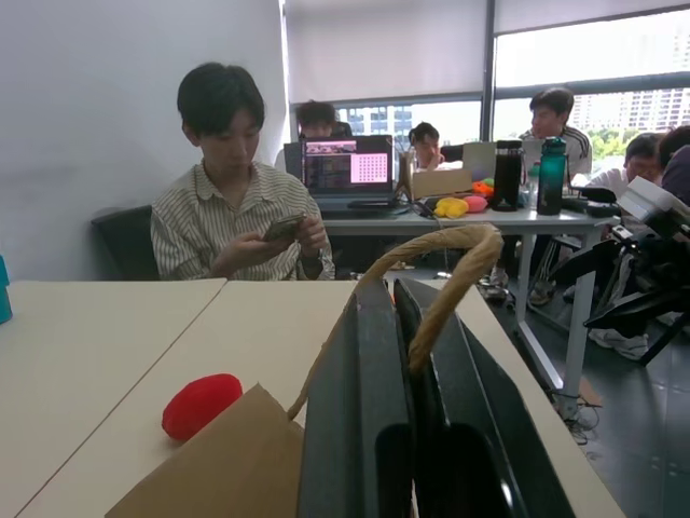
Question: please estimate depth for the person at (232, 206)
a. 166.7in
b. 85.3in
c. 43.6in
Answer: c

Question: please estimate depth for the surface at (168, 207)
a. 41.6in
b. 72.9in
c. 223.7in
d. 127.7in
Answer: a

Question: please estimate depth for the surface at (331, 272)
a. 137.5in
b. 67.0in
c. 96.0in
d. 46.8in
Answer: d

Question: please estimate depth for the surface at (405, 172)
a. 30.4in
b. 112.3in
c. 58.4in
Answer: c

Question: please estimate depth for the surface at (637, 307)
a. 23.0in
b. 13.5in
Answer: b

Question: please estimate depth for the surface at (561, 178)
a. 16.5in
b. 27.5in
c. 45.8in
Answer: c

